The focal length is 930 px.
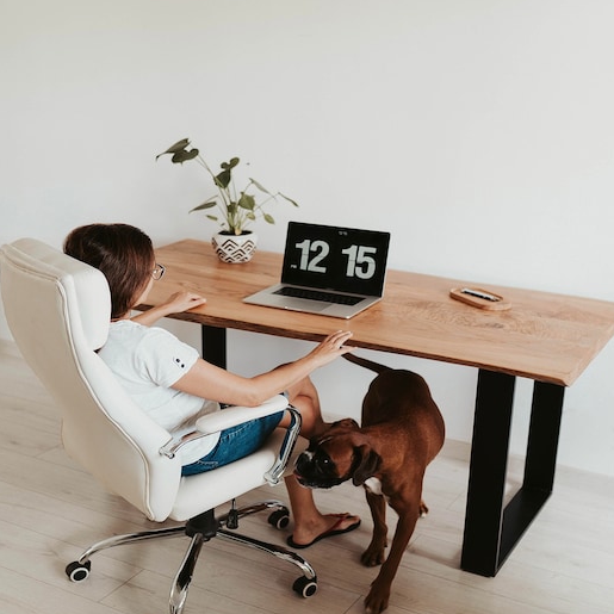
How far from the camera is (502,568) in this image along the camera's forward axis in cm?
256

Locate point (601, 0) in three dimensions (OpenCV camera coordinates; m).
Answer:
(0.85, -0.88, 2.69)

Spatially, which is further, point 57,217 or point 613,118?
point 57,217

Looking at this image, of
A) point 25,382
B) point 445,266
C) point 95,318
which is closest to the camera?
point 95,318

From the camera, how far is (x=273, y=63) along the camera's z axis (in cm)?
325

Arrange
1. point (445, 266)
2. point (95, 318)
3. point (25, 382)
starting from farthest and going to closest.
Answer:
1. point (25, 382)
2. point (445, 266)
3. point (95, 318)

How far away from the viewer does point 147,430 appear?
2.01 m

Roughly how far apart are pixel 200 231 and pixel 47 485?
111cm

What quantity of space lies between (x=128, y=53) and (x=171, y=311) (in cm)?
142

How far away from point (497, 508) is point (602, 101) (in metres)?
1.24

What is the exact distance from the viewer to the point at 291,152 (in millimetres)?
3305

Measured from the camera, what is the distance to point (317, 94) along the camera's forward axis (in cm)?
320

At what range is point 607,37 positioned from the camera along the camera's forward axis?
107 inches

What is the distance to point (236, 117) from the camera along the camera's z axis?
3.38 m

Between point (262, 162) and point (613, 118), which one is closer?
point (613, 118)

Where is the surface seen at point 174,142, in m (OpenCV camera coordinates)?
(-0.50, -0.62, 3.53)

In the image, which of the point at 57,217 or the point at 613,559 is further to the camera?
the point at 57,217

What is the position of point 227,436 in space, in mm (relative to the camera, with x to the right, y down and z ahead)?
(-192, 313, 2247)

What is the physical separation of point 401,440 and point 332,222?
3.83 feet

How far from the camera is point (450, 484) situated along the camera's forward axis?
3062 mm

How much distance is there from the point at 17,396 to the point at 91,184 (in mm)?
894

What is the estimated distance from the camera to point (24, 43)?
12.3 ft

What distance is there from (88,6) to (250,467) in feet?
7.03
